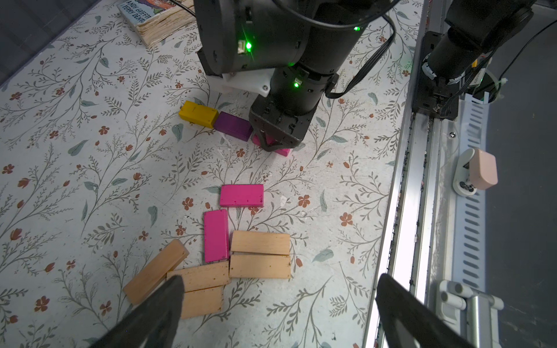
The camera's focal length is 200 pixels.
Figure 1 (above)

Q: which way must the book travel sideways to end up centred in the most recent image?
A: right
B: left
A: A
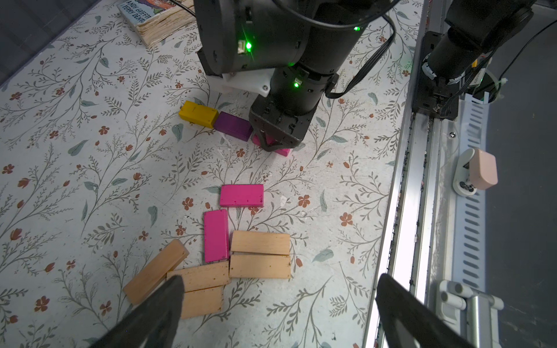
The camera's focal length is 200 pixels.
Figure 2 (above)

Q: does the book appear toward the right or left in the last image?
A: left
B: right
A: A
